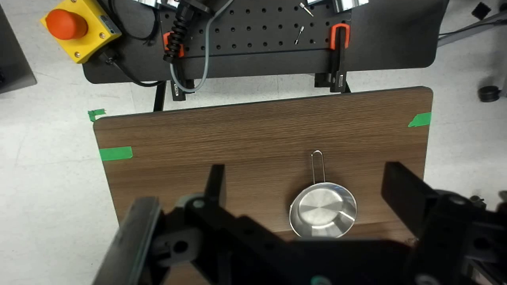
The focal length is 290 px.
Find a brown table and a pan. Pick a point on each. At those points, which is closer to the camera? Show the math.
Brown table: pixel (253, 130), depth ≈ 54.9 cm
Pan: pixel (323, 211), depth ≈ 61.3 cm
Compare the depths: 54.9 < 61.3
Closer to the camera: brown table
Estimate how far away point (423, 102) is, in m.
0.55
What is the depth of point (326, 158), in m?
0.58
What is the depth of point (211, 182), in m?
0.14
